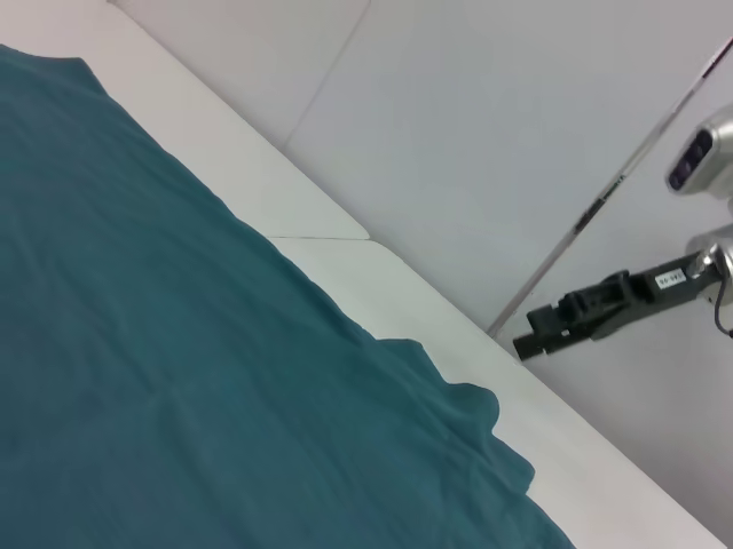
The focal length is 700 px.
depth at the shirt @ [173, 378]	39.5 centimeters
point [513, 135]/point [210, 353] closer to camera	Point [210, 353]
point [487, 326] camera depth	82.4 centimeters
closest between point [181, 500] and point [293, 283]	Point [181, 500]
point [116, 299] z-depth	42.6 centimeters
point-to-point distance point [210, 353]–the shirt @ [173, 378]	4.3 centimeters
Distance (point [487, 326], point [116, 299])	50.0 centimeters
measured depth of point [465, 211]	82.2 centimeters
